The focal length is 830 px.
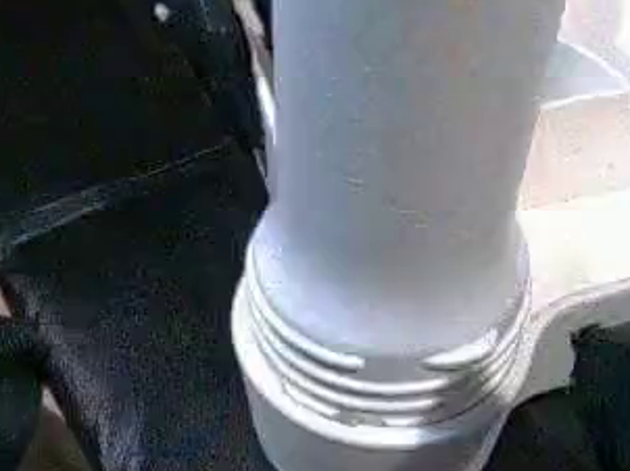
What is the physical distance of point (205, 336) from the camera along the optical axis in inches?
7.38

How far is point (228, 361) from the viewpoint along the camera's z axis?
0.600 ft

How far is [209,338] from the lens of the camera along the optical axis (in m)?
0.187

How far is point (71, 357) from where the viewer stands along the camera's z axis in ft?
0.605
